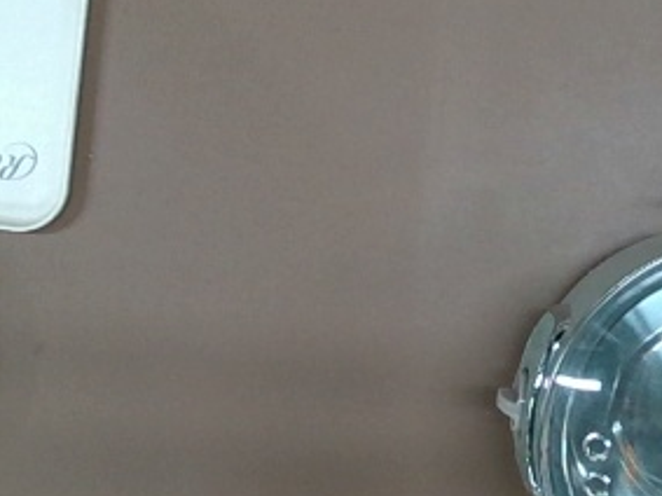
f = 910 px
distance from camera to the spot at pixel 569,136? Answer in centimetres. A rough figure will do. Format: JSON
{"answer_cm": 62}

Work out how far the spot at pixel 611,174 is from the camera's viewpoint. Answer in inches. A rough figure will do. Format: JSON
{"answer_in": 24}

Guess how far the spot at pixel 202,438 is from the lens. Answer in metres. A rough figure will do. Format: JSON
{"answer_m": 0.67}

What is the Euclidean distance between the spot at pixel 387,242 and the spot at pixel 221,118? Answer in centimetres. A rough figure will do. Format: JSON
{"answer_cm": 15}

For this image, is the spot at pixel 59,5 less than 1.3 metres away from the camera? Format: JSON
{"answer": true}

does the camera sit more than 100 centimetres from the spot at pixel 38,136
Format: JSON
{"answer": false}

